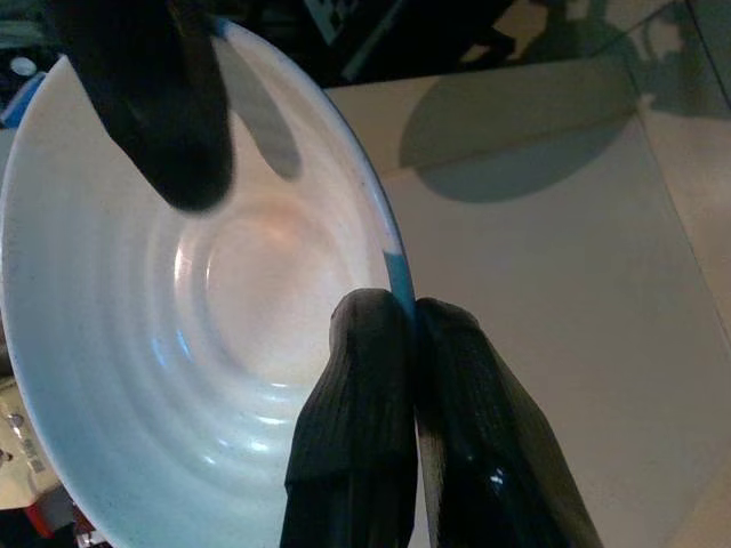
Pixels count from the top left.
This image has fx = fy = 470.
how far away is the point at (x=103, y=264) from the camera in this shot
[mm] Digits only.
169

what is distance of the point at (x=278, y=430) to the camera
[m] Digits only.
0.159

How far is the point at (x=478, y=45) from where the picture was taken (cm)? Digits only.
92.5

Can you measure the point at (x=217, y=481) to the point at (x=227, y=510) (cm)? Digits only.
1.1

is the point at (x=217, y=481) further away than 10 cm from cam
yes

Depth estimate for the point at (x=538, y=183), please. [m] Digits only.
0.577

